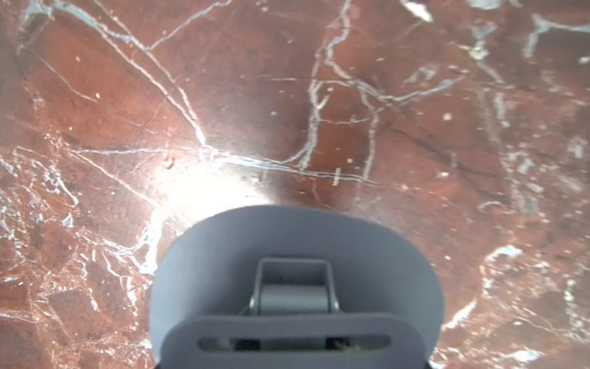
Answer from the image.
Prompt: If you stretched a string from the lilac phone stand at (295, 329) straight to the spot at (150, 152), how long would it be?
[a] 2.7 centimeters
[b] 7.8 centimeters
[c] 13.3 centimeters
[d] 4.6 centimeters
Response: c

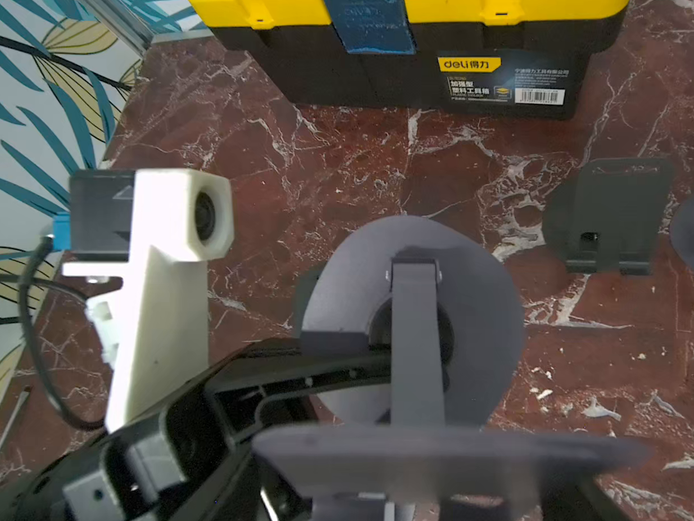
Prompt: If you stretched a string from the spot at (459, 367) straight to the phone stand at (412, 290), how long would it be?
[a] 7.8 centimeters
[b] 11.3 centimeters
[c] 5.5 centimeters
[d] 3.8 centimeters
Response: d

